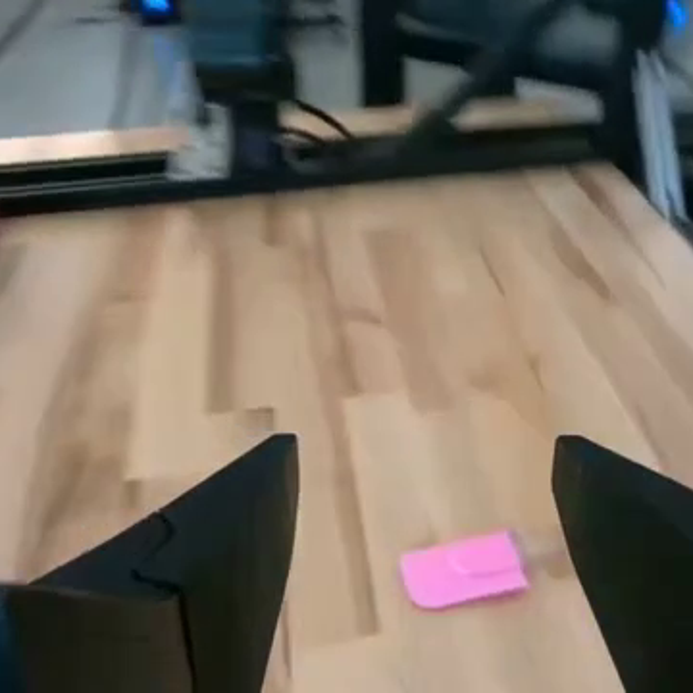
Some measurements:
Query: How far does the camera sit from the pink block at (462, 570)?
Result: ~0.311 m.
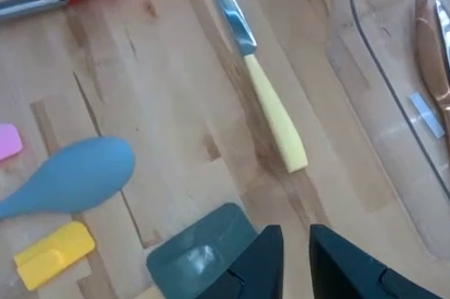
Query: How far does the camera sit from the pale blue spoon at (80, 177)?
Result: ~0.287 m.
